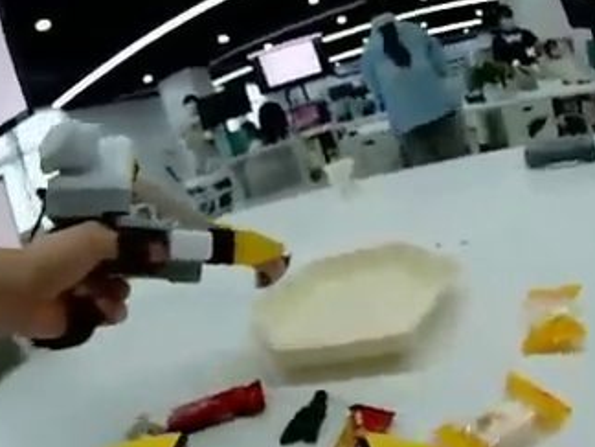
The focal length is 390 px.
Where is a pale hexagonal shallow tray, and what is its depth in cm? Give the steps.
Location: (353, 306)
Edges: (253, 322), (451, 289)
Size in pixels = sqrt((451 - 253)**2 + (322 - 289)**2) = 201 px
Real size ~ 20.5 cm
Distance = focal length * real size / size in pixels = 390 * 20.5 / 201 = 39.8 cm
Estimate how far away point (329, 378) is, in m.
0.314
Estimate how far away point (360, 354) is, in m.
0.301
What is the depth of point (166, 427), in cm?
30.8
